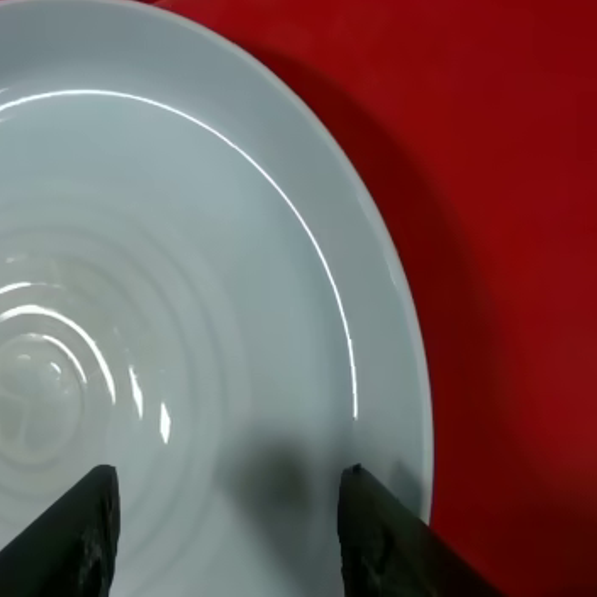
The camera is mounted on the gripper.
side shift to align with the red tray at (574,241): Right 6.7 centimeters
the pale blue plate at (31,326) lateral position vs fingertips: Left 4.8 centimeters
